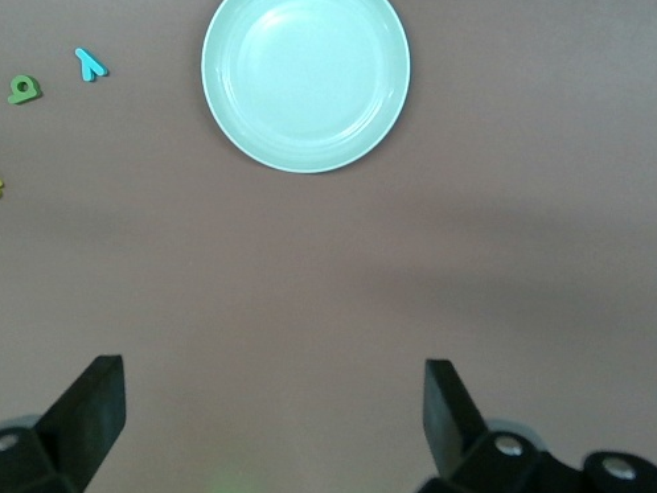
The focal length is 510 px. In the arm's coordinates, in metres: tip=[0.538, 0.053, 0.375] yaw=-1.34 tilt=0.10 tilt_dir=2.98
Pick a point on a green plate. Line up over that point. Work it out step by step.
Green plate: pixel (306, 65)
Spot straight below the gripper: (311, 171)
Error right in the image ≈ -0.004 m
Error up in the image ≈ 0.104 m
Image right, in the arm's axes = (cos(yaw), sin(yaw)) = (cos(-1.34), sin(-1.34)) = (0.229, -0.973)
Image up, in the arm's axes = (-sin(yaw), cos(yaw)) = (0.973, 0.229)
Move = error right · image right + error up · image up = -0.004 · (0.229, -0.973) + 0.104 · (0.973, 0.229) = (0.100, 0.028) m
New position = tip + move = (0.538, 0.053) + (0.100, 0.028) = (0.638, 0.081) m
Length of the move = √(0.100² + 0.028²) = 0.104 m
Lined up to begin with (within 0.02 m)? 0.104 ≥ 0.02, so no
